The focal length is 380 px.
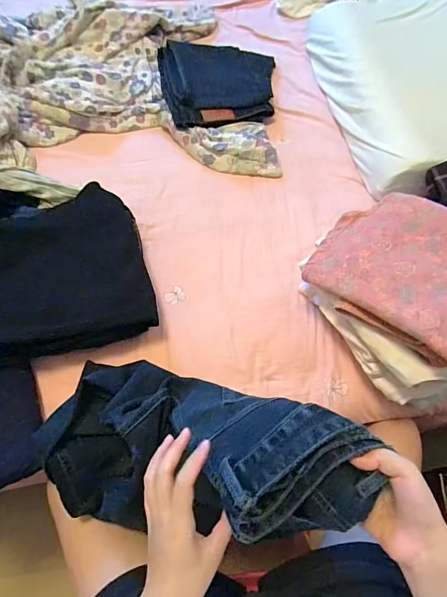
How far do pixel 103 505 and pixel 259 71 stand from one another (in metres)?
0.94

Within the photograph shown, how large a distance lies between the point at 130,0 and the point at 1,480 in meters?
1.15

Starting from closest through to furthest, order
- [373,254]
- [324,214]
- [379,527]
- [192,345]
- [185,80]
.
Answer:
1. [379,527]
2. [373,254]
3. [192,345]
4. [324,214]
5. [185,80]

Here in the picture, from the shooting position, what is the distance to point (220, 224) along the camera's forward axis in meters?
0.77

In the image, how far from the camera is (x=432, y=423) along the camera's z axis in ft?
2.16

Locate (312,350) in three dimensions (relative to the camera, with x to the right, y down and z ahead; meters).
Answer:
(0.150, 0.087, 0.647)

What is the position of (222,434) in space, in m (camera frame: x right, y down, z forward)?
(-0.001, 0.139, 0.392)

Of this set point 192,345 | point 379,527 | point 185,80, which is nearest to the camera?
point 379,527

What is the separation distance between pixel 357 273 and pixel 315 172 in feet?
1.24

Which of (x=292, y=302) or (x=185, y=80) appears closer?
(x=292, y=302)

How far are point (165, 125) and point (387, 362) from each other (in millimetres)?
697

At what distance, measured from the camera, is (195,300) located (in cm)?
69.8

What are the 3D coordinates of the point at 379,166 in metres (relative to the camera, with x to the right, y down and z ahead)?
(0.313, -0.264, 0.770)

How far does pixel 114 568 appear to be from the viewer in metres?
0.52

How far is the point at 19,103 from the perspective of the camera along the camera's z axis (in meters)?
0.86

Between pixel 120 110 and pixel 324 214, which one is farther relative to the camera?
pixel 120 110

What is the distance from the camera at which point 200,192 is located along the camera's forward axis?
0.81 m

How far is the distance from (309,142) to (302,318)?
45.3 cm

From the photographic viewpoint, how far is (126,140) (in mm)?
886

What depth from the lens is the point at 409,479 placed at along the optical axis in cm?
32.0

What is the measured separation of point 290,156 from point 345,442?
69.7 centimetres

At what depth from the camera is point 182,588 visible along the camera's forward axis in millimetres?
327

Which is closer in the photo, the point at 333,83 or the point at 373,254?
the point at 373,254
